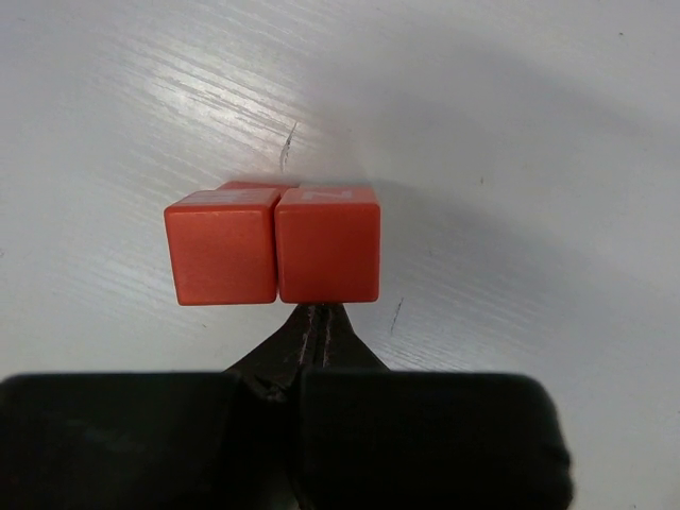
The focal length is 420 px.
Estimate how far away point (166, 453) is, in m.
0.030
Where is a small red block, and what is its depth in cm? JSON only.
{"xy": [326, 225], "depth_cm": 11.6}
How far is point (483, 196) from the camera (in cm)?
17.4
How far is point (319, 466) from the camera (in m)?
0.030
